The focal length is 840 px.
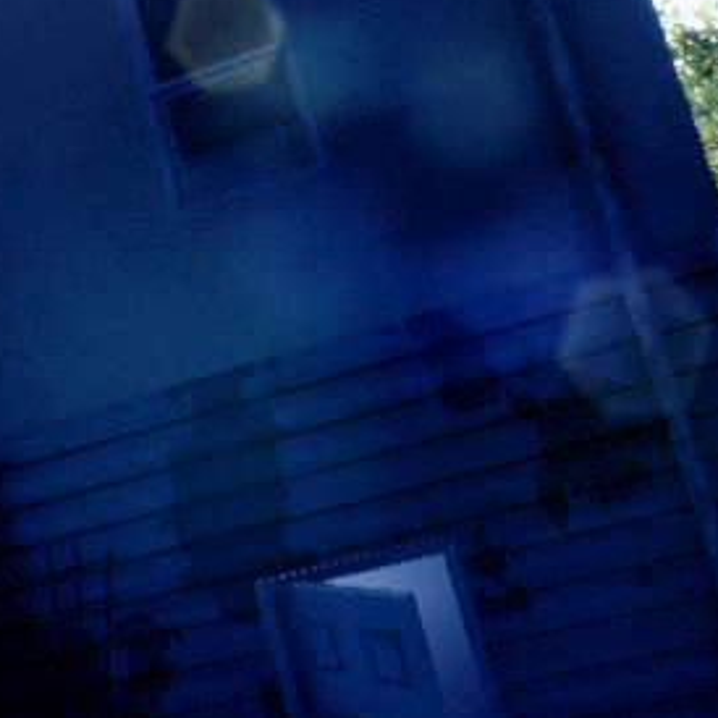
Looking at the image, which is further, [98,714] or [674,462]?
[98,714]

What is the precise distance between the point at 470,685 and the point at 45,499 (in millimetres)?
4572

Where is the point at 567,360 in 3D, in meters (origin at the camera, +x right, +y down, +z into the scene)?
(1.18, -0.01, 4.79)

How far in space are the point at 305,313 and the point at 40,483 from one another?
2.04 m

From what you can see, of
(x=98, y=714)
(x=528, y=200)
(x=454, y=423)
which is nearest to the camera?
(x=528, y=200)

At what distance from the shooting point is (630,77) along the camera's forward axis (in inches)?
175

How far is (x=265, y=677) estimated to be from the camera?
551 cm

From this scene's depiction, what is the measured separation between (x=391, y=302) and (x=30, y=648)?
316 centimetres

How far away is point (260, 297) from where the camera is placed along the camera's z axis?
203 inches

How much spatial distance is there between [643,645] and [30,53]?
5101mm

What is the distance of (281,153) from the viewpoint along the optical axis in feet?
50.0

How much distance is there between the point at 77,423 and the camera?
219 inches

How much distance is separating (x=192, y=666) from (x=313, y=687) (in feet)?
2.47

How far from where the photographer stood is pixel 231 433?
17.5 feet

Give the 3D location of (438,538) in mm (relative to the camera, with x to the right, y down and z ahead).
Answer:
(467, 969, 5103)

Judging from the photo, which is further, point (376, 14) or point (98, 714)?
point (98, 714)

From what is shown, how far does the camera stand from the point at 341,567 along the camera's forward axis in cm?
527

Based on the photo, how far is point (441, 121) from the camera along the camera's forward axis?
4.74 meters

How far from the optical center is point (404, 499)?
202 inches

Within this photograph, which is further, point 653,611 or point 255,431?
point 255,431

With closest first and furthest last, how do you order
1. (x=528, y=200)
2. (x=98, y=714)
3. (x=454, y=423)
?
(x=528, y=200) < (x=454, y=423) < (x=98, y=714)

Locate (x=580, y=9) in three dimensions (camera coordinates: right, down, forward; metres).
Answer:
(1.27, -1.98, 4.44)

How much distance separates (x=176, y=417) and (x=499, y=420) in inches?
77.4
